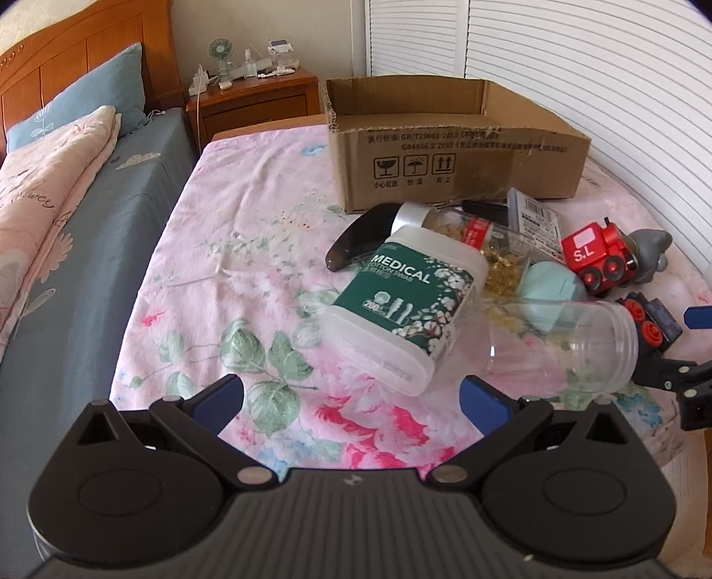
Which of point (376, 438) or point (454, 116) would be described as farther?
point (454, 116)

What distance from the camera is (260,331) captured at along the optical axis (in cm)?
20.2

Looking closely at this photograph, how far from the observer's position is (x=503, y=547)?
3.8 cm

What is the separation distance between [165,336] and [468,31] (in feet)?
3.00

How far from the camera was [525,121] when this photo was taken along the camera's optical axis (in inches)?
13.03

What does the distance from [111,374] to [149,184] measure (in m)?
0.45

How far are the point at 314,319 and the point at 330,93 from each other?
345mm

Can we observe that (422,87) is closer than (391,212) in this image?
No

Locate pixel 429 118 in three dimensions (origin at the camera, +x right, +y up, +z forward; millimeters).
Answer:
(110, 256, 412)

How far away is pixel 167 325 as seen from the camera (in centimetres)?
20.8

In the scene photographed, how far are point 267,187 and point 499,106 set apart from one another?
342 mm

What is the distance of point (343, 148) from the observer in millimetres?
225

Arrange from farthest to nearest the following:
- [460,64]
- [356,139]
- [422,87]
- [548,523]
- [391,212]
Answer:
1. [460,64]
2. [422,87]
3. [391,212]
4. [356,139]
5. [548,523]

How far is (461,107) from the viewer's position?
1.382 ft

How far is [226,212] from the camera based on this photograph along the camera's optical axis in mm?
293

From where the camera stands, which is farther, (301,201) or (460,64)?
(460,64)

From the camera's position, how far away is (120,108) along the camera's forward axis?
0.76 m

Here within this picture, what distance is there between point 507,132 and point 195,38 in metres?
1.41

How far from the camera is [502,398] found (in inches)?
4.04

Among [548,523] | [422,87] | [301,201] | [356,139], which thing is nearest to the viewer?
[548,523]

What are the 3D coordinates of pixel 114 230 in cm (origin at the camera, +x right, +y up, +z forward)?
(-40.4, 11.6, 45.0)

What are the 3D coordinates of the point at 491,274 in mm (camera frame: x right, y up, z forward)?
(85, 15, 188)

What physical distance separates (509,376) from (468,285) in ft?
0.19
